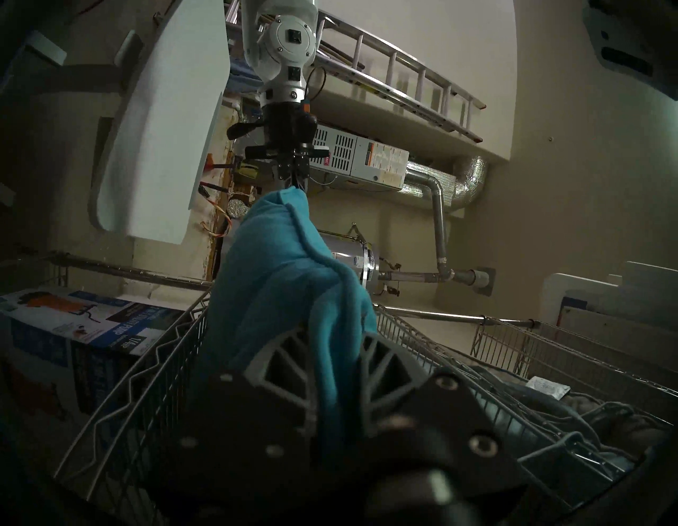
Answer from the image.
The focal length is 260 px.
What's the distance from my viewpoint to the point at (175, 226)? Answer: Maybe 0.69 m.
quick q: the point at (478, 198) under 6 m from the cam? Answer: Yes
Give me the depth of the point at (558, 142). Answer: Estimated at 1.89 m.
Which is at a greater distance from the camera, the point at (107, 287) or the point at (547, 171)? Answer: I'd go with the point at (547, 171).
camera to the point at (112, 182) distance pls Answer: 0.36 m.
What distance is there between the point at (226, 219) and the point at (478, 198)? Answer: 2.63 m or so.
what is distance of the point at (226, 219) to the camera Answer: About 1.93 m from the camera.
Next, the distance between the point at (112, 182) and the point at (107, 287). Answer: Close to 1.53 m.
